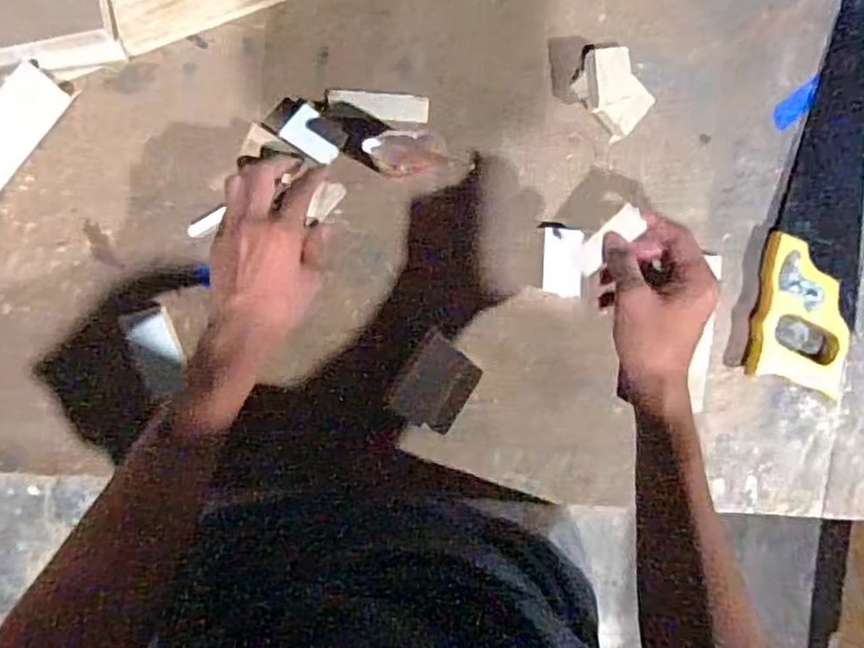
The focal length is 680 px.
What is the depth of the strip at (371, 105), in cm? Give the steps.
Opposite edges: (328, 103), (429, 111)
Actual size ≈ 9.1 cm
Size in pixels = sqrt((429 - 328)^2 + (111 - 103)^2) = 101 px
Depth = focal length * actual size / size in pixels = 680 * 9.1 / 101 = 61.3 cm
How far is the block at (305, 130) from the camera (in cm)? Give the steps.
Opposite edges: (288, 116), (339, 154)
Actual size ≈ 5.6 cm
Size in pixels = sqrt((339 - 288)^2 + (154 - 116)^2) = 64 px
Depth = focal length * actual size / size in pixels = 680 * 5.6 / 64 = 59.5 cm
